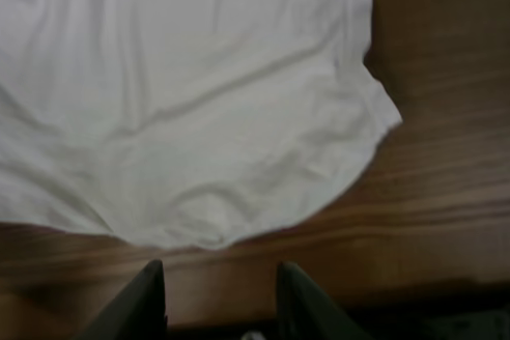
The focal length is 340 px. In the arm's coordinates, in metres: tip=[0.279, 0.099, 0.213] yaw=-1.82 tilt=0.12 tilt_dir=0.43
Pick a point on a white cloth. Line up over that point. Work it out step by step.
White cloth: pixel (146, 105)
Where the gripper would land: (248, 108)
Gap right in the picture ≈ -0.097 m
Gap up in the picture ≈ 0.001 m
Picture right, in the arm's axes = (cos(yaw), sin(yaw)) = (cos(-1.82), sin(-1.82)) = (-0.247, -0.969)
Picture up, in the arm's axes = (-sin(yaw), cos(yaw)) = (0.969, -0.247)
Move = gap right × picture right + gap up × picture up = -0.097 × (-0.247, -0.969) + 0.001 × (0.969, -0.247) = (0.025, 0.094) m
New position = tip + move = (0.279, 0.099) + (0.025, 0.094) = (0.304, 0.193) m
Distance to move = √(0.025² + 0.094²) = 0.097 m
Lined up before the move (within 0.02 m)? 0.097 ≥ 0.02, so no
